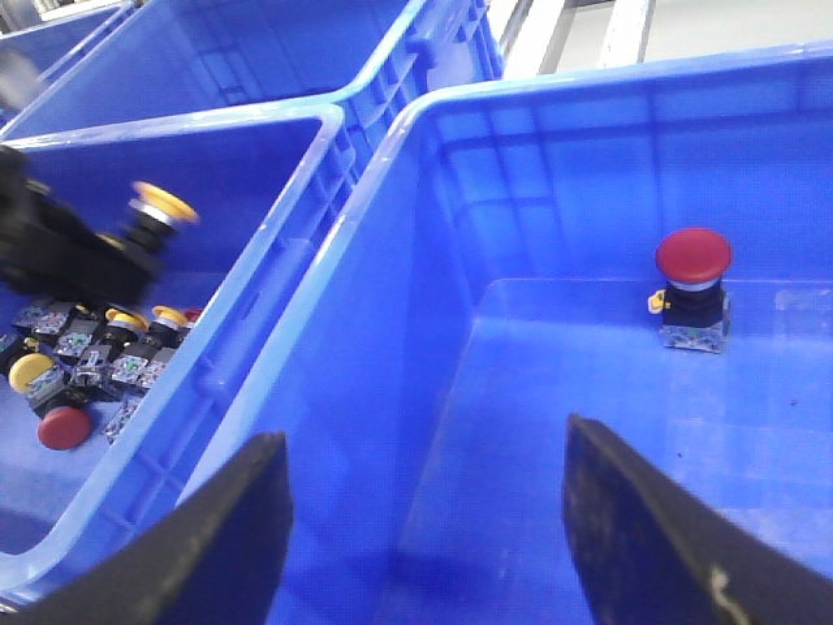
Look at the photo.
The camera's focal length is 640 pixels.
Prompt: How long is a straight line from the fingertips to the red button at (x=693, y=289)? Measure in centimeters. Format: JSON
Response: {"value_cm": 26.7}

